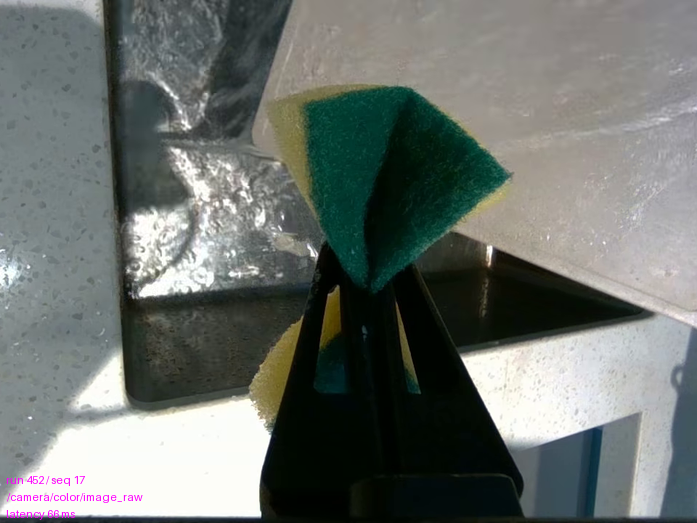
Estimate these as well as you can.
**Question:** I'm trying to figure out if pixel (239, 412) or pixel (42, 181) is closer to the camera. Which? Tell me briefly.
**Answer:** It looks like pixel (42, 181) is nearer.

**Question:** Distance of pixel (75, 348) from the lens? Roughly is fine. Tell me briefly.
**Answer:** Around 24 centimeters.

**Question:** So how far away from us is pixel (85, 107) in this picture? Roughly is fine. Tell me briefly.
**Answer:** It's 24 centimeters away.

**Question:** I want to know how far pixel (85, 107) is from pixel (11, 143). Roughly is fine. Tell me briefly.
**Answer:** Close to 4 centimeters.

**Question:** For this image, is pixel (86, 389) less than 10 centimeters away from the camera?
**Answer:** No.

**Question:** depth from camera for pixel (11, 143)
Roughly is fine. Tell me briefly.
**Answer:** It's about 23 centimeters away.

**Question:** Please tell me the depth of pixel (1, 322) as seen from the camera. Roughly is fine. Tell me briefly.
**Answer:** Roughly 22 centimeters from the viewpoint.

